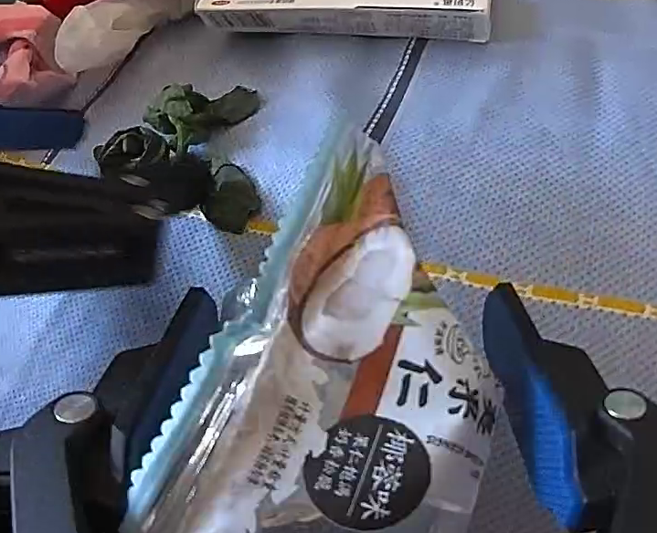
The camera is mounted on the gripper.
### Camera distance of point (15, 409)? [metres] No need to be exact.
Depth: 0.18 m.

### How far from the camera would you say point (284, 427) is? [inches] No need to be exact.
The camera is 3 in from point (284, 427).

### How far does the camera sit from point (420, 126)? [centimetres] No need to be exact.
20 cm from the camera.

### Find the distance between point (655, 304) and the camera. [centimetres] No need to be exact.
Approximately 15 cm.

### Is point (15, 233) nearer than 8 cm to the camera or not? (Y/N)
N

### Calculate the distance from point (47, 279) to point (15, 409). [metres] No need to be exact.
Approximately 0.09 m.

